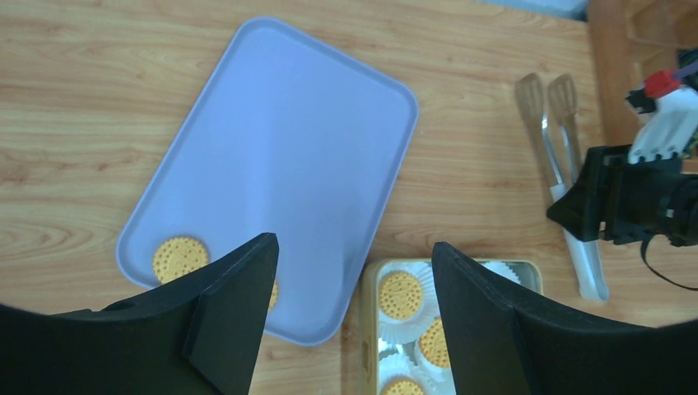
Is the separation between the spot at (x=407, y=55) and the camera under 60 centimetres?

Yep.

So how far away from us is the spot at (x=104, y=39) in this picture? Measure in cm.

The z-distance from the camera to the spot at (x=104, y=39) is 35.6 centimetres.

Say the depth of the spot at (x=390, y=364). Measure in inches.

Measured from the camera, the spot at (x=390, y=364) is 13.8 inches away.

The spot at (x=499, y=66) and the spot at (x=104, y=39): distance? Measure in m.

The Euclidean distance from the spot at (x=499, y=66) to the spot at (x=104, y=39) measures 0.465 metres.

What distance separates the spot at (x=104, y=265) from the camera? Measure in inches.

In this image, the depth of the spot at (x=104, y=265) is roughly 12.6 inches.

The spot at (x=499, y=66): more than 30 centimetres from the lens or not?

Yep.

